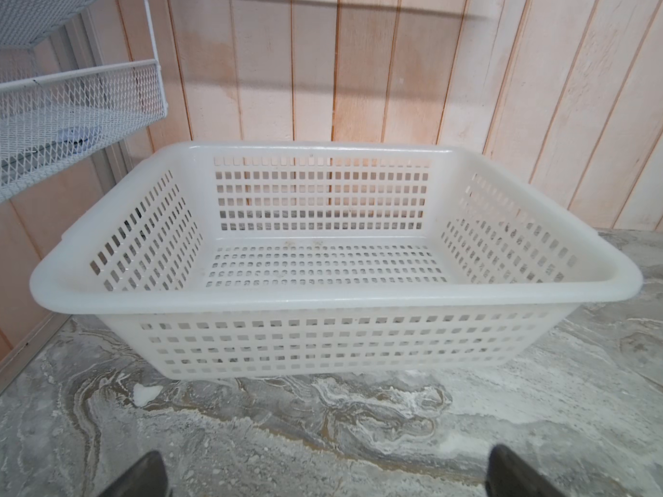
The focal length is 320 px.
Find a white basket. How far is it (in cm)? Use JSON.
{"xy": [324, 296], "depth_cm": 16.8}
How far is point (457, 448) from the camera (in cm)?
21.6
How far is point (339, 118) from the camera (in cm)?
41.7
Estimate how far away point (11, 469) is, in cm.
19.6
